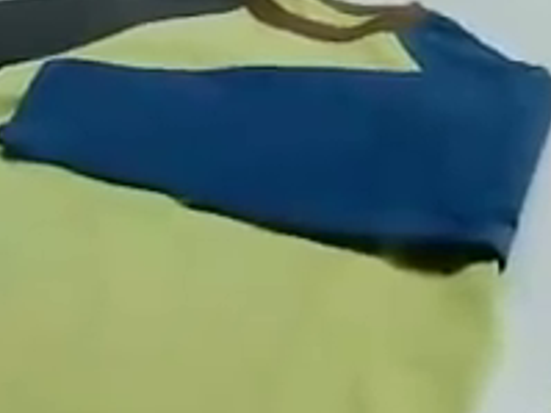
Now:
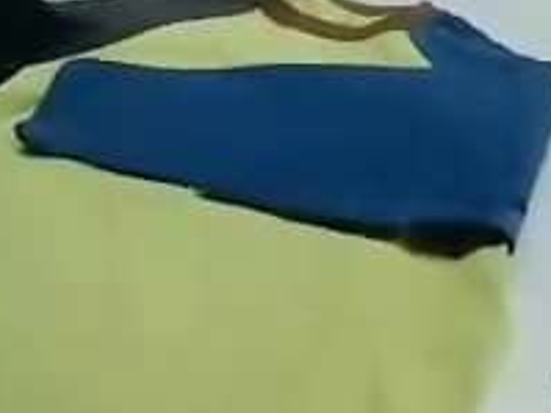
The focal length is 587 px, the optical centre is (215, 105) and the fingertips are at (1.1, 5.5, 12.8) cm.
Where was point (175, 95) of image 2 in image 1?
[158, 98]
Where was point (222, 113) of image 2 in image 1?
[206, 118]
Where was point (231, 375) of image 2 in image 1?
[214, 390]
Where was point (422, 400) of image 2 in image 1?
[409, 411]
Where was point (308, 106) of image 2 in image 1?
[294, 110]
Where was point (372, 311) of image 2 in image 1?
[357, 324]
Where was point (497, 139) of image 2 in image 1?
[487, 147]
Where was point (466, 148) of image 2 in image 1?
[455, 156]
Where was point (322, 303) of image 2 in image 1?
[306, 314]
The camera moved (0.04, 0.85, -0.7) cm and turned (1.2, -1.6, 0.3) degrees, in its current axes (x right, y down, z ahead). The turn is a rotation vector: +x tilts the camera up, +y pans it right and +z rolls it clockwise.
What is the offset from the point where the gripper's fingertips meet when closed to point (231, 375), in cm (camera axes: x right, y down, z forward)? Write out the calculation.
Same point in image 1: (214, 390)
Lens distortion: too large to triangulate
Depth ≈ 20.7 cm
Right of the camera ≈ 0.6 cm
Down from the camera ≈ 10.3 cm
From the fingertips = (right, down, depth) - fingertips = (0.6, 10.3, 20.7) - (1.1, 5.5, 12.8) = (-0.5, 4.8, 7.9) cm
Would closing now pinch that exact spot? no
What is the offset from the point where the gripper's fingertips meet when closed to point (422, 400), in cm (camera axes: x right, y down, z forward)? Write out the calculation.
Same point in image 1: (409, 411)
Lens distortion: too large to triangulate
Depth ≈ 18.3 cm
Right of the camera ≈ 7.5 cm
Down from the camera ≈ 10.6 cm
From the fingertips = (right, down, depth) - fingertips = (7.5, 10.6, 18.3) - (1.1, 5.5, 12.8) = (6.4, 5.1, 5.5) cm
Would closing now pinch that exact spot? no
